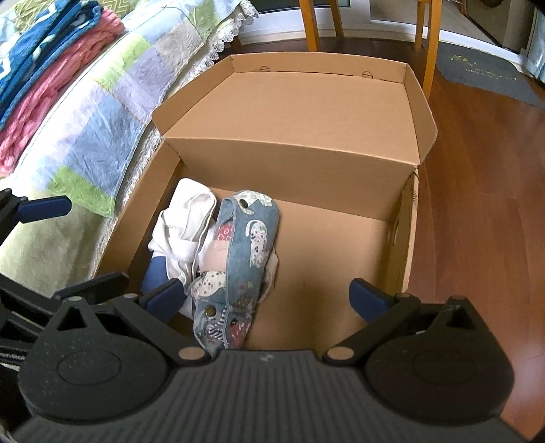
Compute the depth of the surface at (137, 127) in camera coordinates. Answer in mm. Leave out the unit.

423

How much farther from the camera is the surface at (294, 117) than the surface at (432, 132)? Answer in mm. Leave out the unit.

80

Which is nearer in depth, the surface at (400, 157) or the surface at (142, 43)?

surface at (400, 157)

